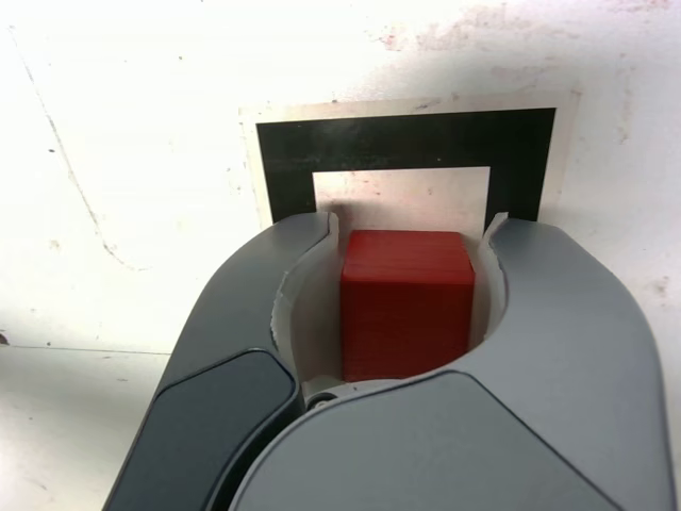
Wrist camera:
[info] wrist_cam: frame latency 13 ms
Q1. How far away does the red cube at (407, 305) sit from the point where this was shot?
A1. 12.2 cm

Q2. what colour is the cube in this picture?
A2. the cube is red.

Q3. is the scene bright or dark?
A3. bright and well lit

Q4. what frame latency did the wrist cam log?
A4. the wrist cam logged a frame latency of 13 ms.

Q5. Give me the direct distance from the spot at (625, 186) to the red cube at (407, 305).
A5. 8.4 cm

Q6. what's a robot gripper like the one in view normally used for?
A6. grabbing and holding objects

